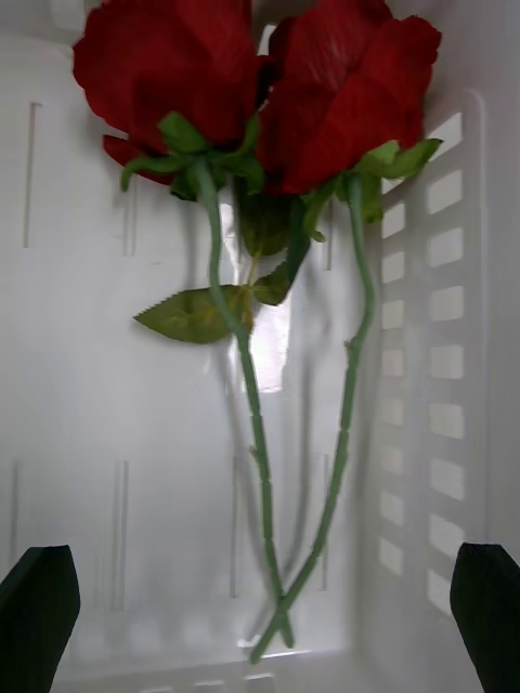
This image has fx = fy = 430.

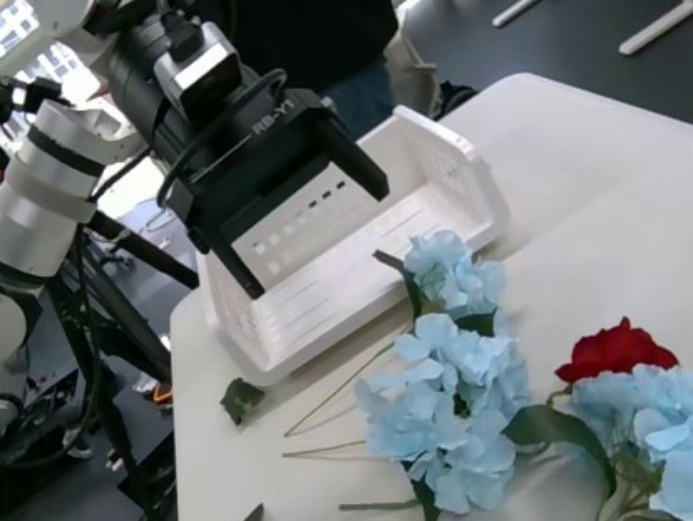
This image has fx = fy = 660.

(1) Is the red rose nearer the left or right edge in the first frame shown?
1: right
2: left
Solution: 2
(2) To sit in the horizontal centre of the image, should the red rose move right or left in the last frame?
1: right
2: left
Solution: 2
